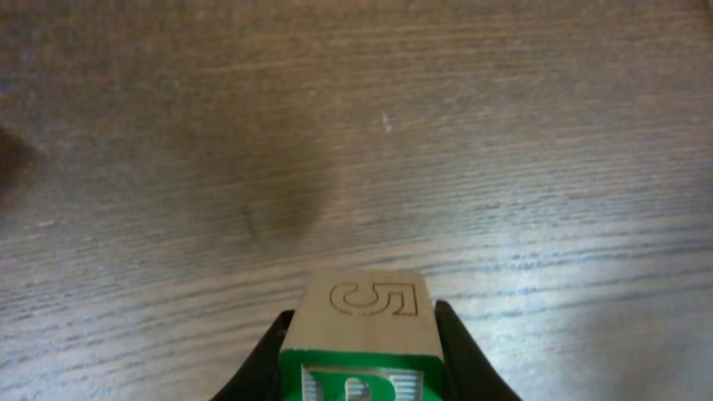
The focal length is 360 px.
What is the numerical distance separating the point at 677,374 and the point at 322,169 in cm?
19.5

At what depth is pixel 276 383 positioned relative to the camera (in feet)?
0.241

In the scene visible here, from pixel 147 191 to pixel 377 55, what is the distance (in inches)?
3.36

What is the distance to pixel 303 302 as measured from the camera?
0.278ft

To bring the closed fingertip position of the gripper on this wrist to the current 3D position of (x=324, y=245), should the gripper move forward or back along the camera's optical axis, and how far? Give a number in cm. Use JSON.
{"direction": "forward", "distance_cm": 3.4}

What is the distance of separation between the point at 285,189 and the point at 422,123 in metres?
0.051

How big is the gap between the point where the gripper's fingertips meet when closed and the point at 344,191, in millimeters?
48

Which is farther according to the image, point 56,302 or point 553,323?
point 553,323

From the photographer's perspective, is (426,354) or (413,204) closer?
(426,354)

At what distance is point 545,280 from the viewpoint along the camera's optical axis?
0.146 metres

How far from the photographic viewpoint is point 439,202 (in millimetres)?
131

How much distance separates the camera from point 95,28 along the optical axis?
102mm

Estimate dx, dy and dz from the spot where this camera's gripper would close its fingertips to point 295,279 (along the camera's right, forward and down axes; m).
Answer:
(-0.021, 0.035, -0.006)

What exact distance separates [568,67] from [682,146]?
60mm

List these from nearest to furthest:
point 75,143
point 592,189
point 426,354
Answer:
point 426,354 → point 75,143 → point 592,189

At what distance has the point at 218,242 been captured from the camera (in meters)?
0.123

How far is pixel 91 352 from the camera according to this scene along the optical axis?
0.418 ft

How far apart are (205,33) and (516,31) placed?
98 mm

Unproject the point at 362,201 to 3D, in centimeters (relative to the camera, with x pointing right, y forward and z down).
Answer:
(0.2, 12.7, 0.0)

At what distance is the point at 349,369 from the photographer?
7.1cm

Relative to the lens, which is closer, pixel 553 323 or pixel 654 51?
pixel 654 51

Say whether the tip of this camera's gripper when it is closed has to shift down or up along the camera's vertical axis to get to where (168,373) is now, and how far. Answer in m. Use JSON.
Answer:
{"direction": "down", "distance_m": 0.031}

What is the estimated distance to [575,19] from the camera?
120 mm

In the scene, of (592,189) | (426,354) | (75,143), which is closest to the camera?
(426,354)

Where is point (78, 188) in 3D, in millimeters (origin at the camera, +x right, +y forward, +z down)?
(-88, 112, -4)

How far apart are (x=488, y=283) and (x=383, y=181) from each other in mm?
60

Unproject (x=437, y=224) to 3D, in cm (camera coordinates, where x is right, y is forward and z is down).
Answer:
(2.9, 13.3, 0.9)
